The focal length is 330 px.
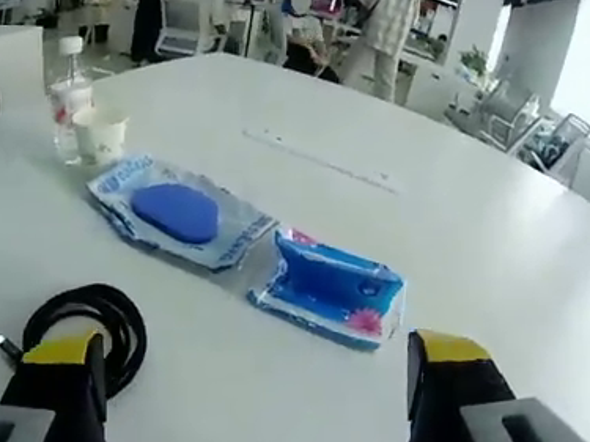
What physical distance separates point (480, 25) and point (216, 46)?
4.330 meters

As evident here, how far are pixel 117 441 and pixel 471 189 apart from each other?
69.6cm

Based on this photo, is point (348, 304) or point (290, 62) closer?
point (348, 304)

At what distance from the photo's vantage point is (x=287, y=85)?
89.5 cm

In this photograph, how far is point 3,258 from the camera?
0.237 meters

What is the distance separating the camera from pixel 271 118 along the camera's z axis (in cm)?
65.7

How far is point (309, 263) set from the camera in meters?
0.302

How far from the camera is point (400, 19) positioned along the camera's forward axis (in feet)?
7.227

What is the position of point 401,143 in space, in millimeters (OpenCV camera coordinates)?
(247, -171, 718)

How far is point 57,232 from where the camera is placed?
11.41 inches

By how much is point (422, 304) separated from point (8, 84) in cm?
220.7

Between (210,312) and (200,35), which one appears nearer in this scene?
(210,312)

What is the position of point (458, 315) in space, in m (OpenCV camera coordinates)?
(0.189, 0.110, 0.338)

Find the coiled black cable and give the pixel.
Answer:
(85, 331)

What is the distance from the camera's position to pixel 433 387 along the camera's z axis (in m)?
0.081

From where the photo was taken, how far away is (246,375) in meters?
0.238

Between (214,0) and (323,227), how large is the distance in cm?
293.9

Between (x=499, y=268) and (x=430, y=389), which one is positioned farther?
(x=499, y=268)
